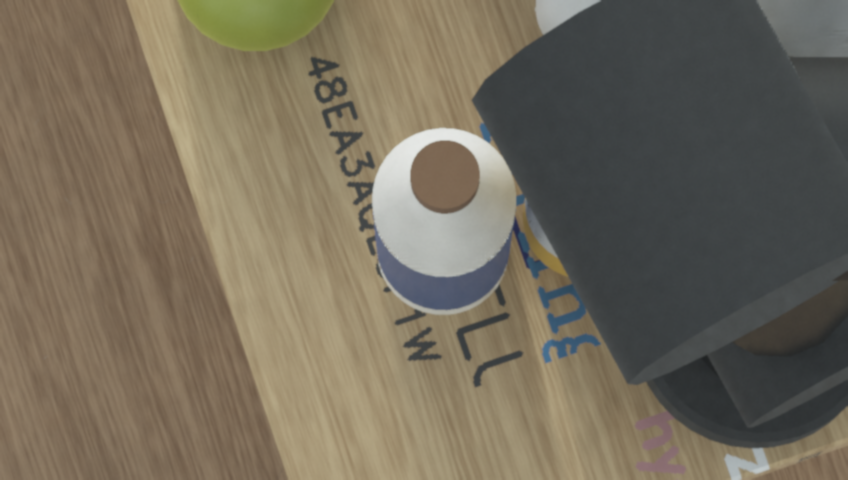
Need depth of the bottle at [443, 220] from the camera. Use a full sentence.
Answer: The camera is separated from the bottle at [443, 220] by 144 centimetres.
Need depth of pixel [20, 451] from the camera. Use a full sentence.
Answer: From the look of it, pixel [20, 451] is 228 centimetres from the camera.
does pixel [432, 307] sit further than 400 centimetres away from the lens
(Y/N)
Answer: N
